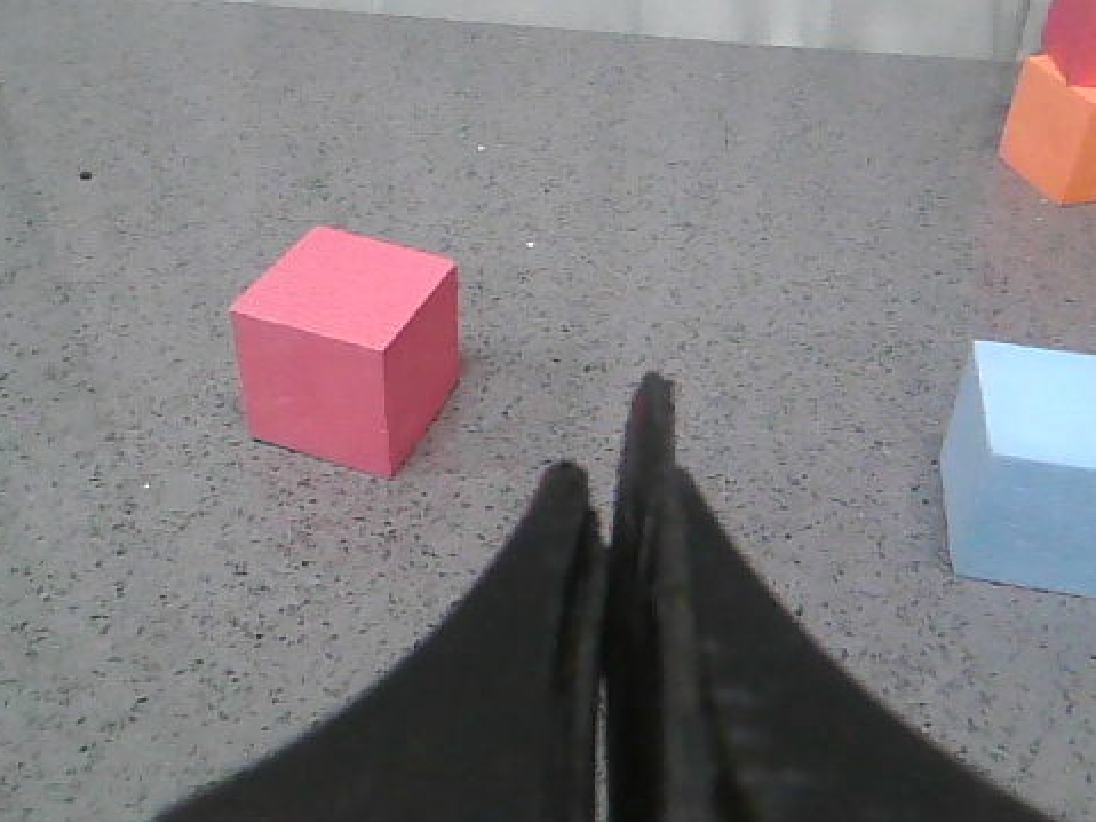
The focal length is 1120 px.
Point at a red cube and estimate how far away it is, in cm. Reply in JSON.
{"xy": [348, 323], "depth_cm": 39.1}
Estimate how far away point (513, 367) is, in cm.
47.3
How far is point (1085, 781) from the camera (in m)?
0.330
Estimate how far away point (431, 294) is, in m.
0.409
